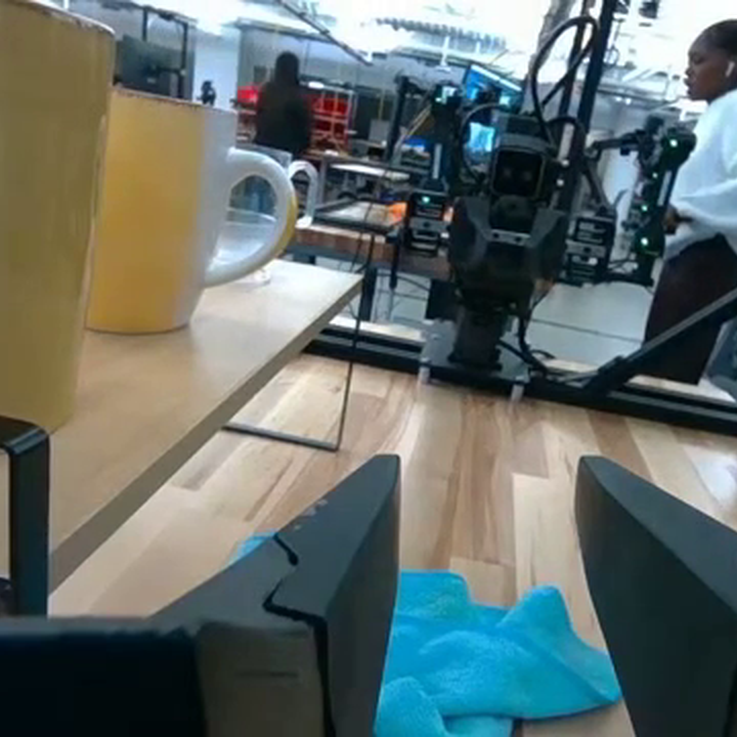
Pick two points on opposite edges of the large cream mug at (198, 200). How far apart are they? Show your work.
Real span ≈ 10.0 cm
Edges: (185, 323), (209, 108)
Apparent span = √((209 − 185)² + (323 − 108)²) = 216 px
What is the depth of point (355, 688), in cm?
7.2
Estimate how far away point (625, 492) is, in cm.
9.1
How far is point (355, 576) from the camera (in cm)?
6.8
